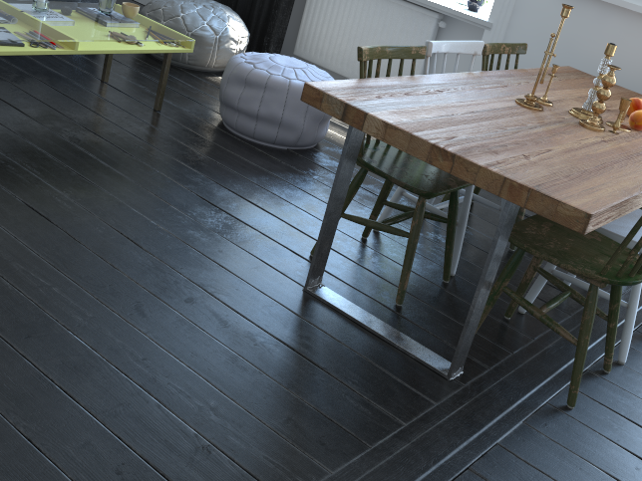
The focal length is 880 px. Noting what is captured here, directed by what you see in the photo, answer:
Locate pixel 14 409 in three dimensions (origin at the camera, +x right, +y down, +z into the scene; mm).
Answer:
(-731, 402, 2163)

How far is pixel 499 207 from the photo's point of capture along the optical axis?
3765 mm

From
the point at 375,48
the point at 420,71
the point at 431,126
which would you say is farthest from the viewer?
the point at 420,71

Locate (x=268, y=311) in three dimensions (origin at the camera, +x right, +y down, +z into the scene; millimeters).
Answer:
(-169, 227, 2888)

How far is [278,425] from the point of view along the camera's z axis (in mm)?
2358

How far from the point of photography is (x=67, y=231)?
3.03 meters

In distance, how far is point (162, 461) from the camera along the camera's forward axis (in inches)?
83.8

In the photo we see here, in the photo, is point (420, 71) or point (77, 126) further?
point (420, 71)

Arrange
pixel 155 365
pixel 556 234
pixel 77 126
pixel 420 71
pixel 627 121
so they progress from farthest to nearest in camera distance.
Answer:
1. pixel 420 71
2. pixel 77 126
3. pixel 627 121
4. pixel 556 234
5. pixel 155 365

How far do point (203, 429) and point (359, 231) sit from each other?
1.57m

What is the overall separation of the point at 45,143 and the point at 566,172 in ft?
7.15

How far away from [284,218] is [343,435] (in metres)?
1.37

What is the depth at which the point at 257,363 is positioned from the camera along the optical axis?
2.60m

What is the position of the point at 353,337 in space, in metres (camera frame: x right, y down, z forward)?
(0.11, 0.31, 2.87)

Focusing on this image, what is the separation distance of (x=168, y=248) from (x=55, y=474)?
121 centimetres

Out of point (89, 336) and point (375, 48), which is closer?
point (89, 336)

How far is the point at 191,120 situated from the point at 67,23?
25.3ft

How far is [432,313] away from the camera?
3166 mm

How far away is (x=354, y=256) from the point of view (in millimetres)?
3438

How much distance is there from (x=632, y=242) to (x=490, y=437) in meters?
0.97

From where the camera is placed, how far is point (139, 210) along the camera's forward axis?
3327 mm

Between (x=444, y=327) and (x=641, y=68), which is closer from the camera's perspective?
(x=444, y=327)

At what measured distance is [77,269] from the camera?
2821mm
